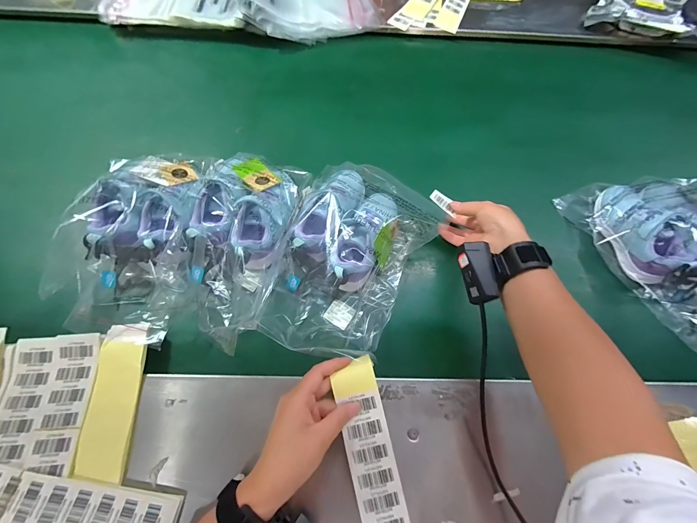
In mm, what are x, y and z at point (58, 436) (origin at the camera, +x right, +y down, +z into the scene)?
(-330, 198, 345)

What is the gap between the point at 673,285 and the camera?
1.578 feet

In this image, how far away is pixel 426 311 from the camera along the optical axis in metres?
0.47

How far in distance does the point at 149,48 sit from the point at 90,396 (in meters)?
0.74

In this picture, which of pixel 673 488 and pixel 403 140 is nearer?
pixel 673 488

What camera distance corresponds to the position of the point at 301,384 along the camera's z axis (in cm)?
33.4

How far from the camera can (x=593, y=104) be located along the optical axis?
754 millimetres

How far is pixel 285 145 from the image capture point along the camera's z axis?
22.88 inches

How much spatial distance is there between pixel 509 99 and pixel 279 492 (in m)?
0.85

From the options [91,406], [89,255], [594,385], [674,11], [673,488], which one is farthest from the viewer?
[674,11]

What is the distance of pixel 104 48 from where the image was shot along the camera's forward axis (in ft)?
2.27

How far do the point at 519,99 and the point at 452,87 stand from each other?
0.575 ft

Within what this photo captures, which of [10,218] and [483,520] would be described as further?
[10,218]

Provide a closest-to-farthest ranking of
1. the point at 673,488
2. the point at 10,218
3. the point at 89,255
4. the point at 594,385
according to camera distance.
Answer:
the point at 673,488, the point at 594,385, the point at 89,255, the point at 10,218

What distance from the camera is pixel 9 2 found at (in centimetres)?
72.1

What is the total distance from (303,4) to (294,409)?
821mm

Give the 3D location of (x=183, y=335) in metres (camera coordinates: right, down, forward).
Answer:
(-0.236, 0.105, 0.434)

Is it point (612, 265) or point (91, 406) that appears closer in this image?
point (91, 406)

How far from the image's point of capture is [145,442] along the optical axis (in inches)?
21.34

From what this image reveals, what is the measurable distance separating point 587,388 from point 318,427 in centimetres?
25.0

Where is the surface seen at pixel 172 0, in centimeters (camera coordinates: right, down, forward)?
(-39.6, -58.8, 68.4)

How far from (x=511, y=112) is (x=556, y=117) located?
0.423 ft

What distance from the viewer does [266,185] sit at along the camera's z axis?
0.48m
